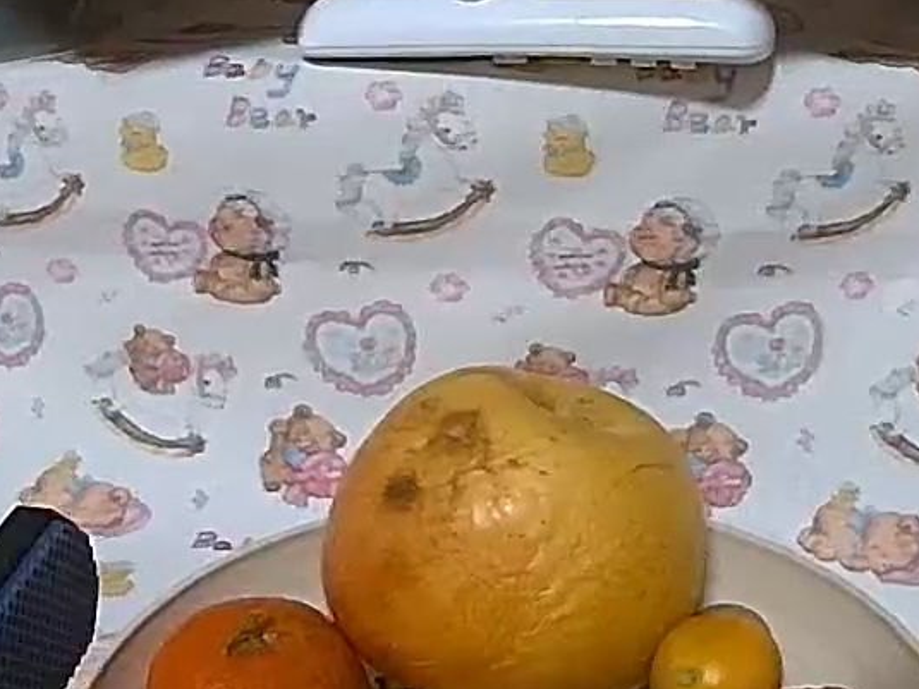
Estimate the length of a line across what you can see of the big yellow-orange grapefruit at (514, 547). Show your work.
Actual size ≈ 8.5 cm
Opposite edges: (334, 500), (703, 597)
Apparent size = √((703 − 334)² + (597 − 500)²) = 382 px
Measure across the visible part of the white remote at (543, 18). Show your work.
Actual size ≈ 14.0 cm
Opposite edges: (303, 14), (774, 22)
Apparent size = √((774 − 303)² + (22 − 14)²) = 471 px
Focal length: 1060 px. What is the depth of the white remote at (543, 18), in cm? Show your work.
Distance = focal length × actual size / apparent size = 1060 × 14.0 / 471 = 31.5 cm
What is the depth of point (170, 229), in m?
0.33
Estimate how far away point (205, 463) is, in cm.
33.9
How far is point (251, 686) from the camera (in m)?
0.20
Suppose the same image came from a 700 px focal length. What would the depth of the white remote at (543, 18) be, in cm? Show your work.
Distance = focal length × actual size / apparent size = 700 × 14.0 / 471 = 20.8 cm
